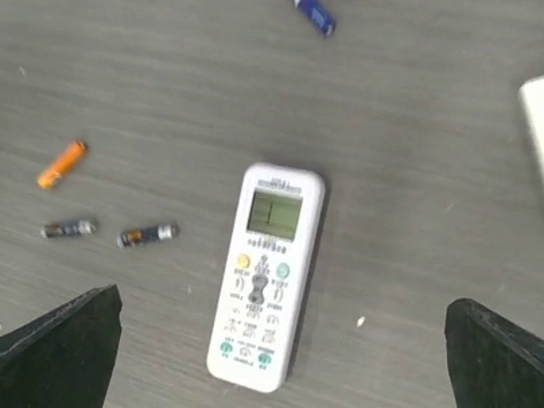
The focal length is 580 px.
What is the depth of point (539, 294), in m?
0.316
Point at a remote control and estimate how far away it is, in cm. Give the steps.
Location: (282, 193)
Opposite edges: (243, 385), (287, 169)
Span in pixels = sqrt((287 - 243)**2 + (385 - 169)**2) = 220 px
True span ~ 13.0 cm
Distance = focal length * true span / span in pixels = 580 * 13.0 / 220 = 34.3 cm
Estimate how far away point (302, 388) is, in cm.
35.7
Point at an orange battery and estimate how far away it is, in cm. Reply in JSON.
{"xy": [63, 163], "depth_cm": 40.4}
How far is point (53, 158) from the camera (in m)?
0.418
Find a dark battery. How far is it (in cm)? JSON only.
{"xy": [135, 237], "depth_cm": 38.5}
